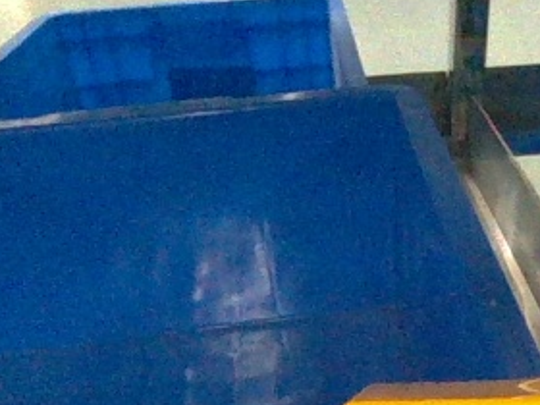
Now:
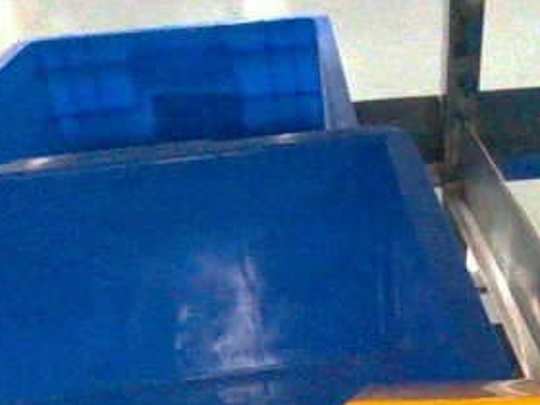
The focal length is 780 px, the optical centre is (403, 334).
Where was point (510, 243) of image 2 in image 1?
[516, 212]
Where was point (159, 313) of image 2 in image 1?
[178, 265]
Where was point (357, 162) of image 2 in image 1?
[368, 119]
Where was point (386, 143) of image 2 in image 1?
[398, 100]
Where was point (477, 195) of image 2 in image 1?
[483, 168]
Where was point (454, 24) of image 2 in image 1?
[461, 4]
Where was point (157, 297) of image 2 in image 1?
[177, 249]
